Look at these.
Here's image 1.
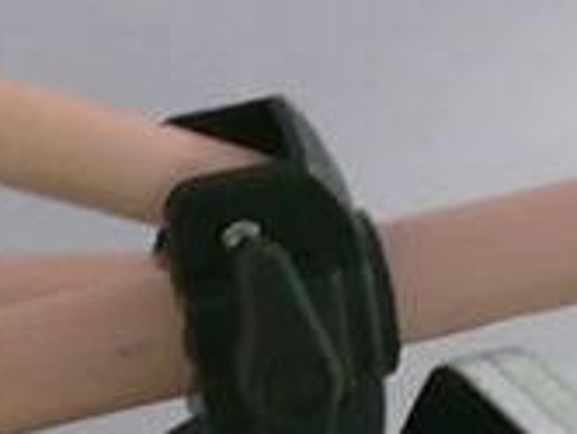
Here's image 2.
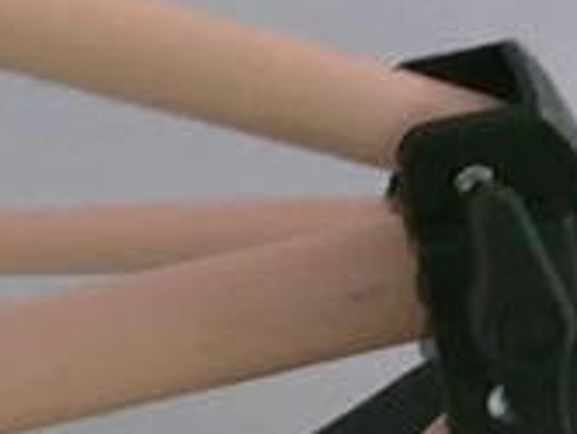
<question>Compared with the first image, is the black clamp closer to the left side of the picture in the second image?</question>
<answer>No</answer>
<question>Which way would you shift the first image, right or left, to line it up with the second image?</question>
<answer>Right</answer>
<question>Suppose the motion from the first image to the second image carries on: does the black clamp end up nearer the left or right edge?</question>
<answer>Right</answer>
